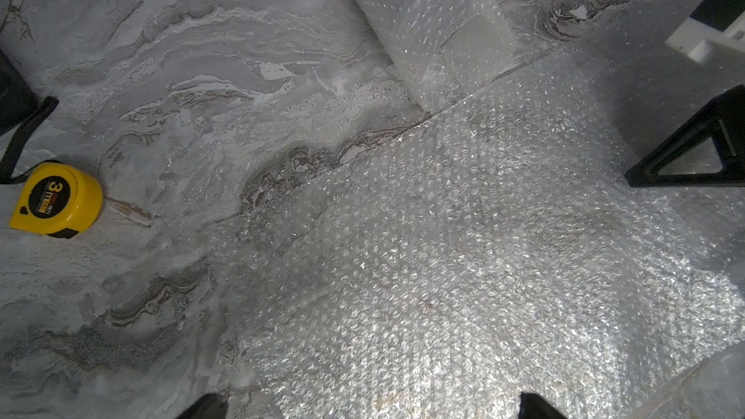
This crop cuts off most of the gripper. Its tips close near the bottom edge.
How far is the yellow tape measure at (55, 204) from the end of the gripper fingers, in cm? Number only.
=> 32.2
